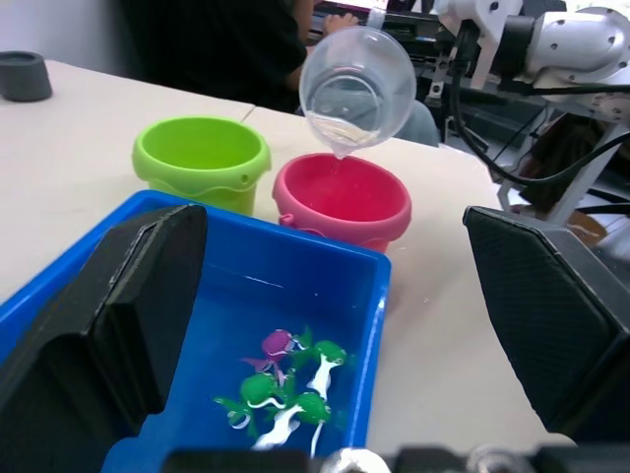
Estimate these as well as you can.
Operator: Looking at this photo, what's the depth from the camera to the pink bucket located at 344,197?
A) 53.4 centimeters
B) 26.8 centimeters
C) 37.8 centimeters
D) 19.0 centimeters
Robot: C) 37.8 centimeters
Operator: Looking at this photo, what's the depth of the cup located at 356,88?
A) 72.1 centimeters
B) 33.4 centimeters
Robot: B) 33.4 centimeters
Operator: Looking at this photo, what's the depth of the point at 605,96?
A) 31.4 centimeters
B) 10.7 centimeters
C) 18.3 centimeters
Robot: A) 31.4 centimeters
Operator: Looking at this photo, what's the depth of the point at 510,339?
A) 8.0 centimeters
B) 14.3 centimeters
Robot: A) 8.0 centimeters
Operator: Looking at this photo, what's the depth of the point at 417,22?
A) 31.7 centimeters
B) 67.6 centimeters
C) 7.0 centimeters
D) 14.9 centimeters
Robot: A) 31.7 centimeters
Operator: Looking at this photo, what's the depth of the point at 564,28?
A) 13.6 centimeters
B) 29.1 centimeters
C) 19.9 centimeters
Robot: B) 29.1 centimeters
